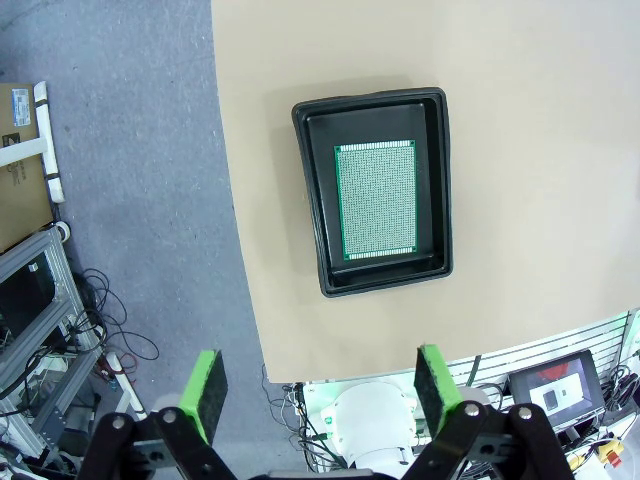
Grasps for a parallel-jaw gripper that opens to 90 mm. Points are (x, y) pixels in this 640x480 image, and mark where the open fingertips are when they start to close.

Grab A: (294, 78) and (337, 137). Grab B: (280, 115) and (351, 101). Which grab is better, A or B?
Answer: A

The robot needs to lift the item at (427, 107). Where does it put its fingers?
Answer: [[286, 193], [339, 188]]

